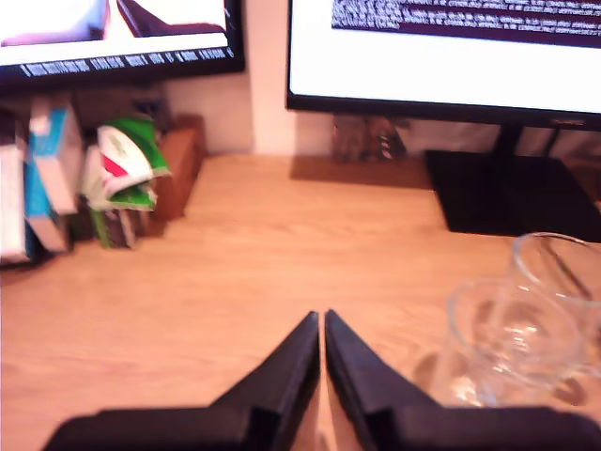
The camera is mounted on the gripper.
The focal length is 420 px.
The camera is 27 centimetres above the work surface.
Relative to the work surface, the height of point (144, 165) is 8 centimetres.
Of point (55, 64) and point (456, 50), point (55, 64) is lower.
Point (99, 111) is 6 centimetres above the work surface.
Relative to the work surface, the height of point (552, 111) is 13 centimetres.
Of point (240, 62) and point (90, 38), point (90, 38) is higher.
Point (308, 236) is 0 centimetres above the work surface.
